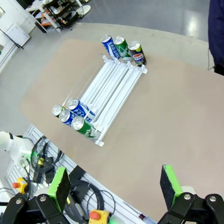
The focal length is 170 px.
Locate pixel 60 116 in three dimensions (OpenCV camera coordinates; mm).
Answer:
(-194, 16, 618)

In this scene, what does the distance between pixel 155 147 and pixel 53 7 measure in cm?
313.7

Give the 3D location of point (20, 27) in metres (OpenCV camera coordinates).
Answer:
(-2.257, -2.051, 3.338)

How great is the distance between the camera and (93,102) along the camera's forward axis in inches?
29.83

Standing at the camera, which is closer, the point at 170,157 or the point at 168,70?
the point at 170,157

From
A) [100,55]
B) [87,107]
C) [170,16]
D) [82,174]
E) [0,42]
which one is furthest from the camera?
[0,42]

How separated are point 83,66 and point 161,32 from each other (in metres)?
1.569

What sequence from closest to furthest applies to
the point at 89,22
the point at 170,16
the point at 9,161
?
the point at 170,16
the point at 9,161
the point at 89,22

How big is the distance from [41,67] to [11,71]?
1190 millimetres

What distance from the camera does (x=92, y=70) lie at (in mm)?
854

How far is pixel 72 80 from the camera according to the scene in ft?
2.914

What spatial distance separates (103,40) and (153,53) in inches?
52.81

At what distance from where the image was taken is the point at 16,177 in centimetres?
98.7

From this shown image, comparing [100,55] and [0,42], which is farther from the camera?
[0,42]

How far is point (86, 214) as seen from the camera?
0.705 m

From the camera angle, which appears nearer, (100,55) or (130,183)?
(130,183)

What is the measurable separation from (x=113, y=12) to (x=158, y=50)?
1.338 m

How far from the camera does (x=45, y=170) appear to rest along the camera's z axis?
2.867 feet

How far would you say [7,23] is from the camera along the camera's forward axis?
3.312m

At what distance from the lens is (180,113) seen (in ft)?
1.916

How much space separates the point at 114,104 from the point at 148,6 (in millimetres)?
2399

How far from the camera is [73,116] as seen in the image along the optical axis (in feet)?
2.043

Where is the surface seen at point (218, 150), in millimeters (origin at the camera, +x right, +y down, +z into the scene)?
(358, 126, 478)
